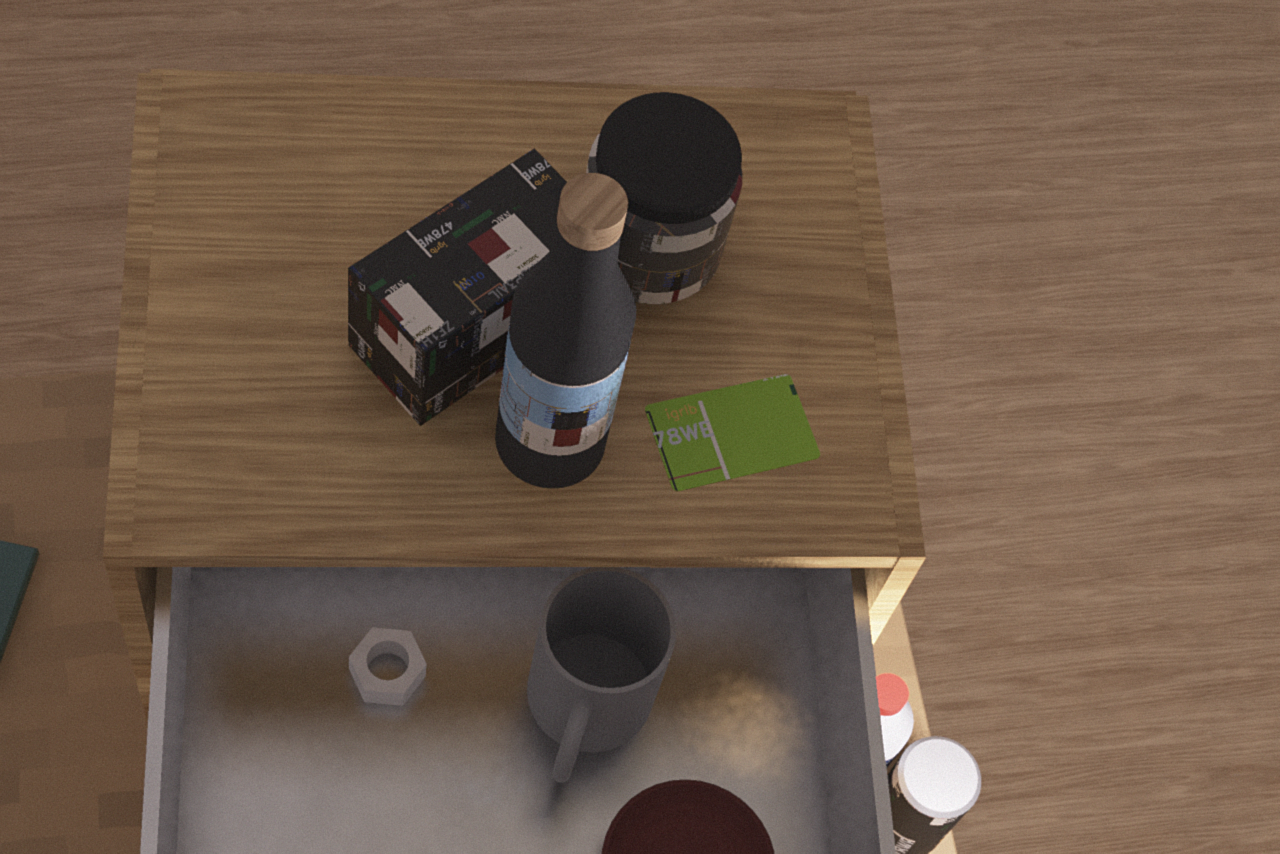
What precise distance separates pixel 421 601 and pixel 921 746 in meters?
0.536

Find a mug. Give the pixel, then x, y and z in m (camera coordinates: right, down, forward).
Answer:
(598, 649), at (-0.025, 0.131, 1.221)

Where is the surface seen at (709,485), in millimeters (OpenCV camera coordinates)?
(37, 32, 1114)

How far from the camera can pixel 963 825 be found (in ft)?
8.613

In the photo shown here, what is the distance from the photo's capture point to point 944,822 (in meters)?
1.596

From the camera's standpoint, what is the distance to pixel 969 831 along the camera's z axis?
2622mm

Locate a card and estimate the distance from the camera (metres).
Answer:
(731,432), 1.129 metres

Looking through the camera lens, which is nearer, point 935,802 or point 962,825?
point 935,802

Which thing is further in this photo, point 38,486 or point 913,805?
point 38,486

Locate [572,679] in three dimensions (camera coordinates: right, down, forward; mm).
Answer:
(-36, 136, 1110)

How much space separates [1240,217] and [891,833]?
7.373 ft

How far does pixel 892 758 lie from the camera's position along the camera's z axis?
1.621 meters

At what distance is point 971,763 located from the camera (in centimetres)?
160.5

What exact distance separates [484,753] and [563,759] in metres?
0.086

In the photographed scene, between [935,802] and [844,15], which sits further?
[844,15]

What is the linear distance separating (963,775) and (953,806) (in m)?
0.027

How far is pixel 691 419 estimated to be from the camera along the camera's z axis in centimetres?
113.0

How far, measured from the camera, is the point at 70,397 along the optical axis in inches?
70.45

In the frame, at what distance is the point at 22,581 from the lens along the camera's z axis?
169.1 centimetres
